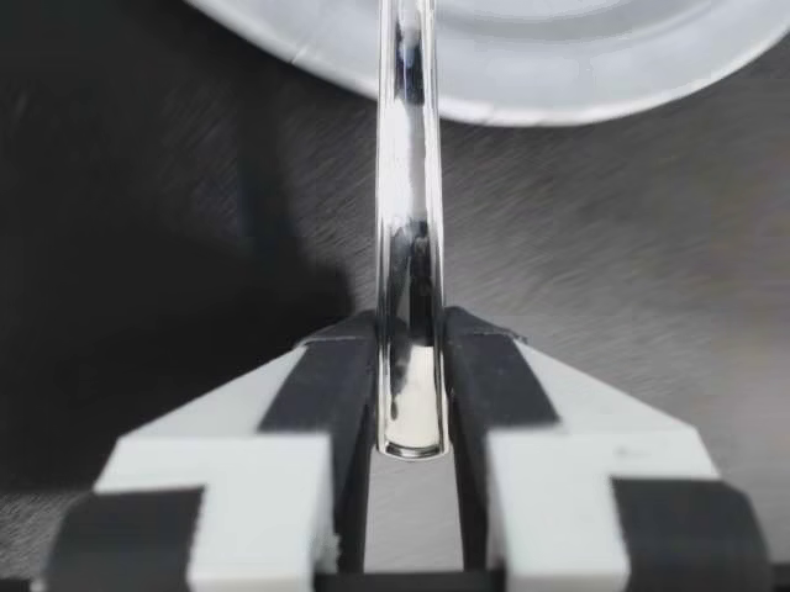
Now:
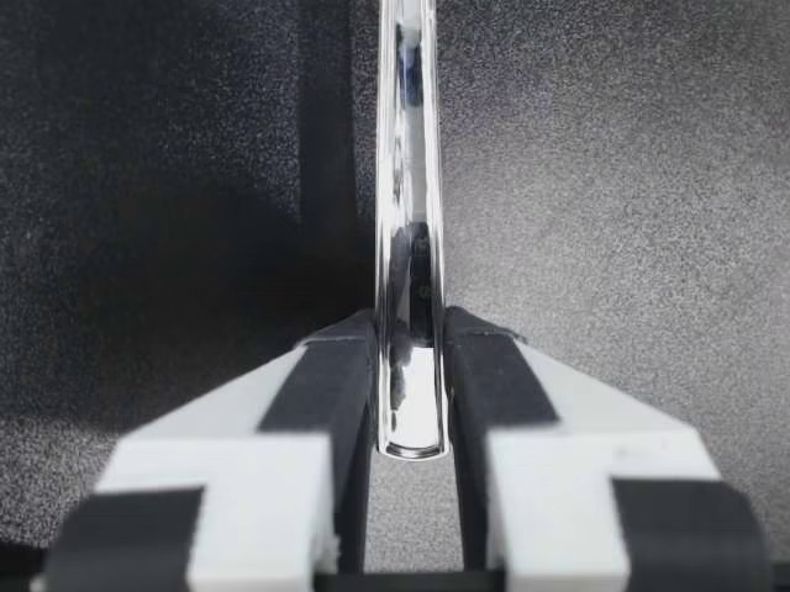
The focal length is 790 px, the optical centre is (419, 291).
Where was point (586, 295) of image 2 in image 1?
hidden
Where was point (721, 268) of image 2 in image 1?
hidden
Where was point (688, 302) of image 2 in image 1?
hidden
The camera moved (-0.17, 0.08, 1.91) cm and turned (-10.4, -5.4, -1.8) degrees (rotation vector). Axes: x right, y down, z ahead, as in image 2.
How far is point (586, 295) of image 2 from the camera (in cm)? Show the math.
Same point in image 1: hidden, so can't triangulate
Depth by eye ≈ 18.5 cm
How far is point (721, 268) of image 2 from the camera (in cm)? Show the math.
Same point in image 1: hidden, so can't triangulate
Depth by eye ≈ 19.4 cm
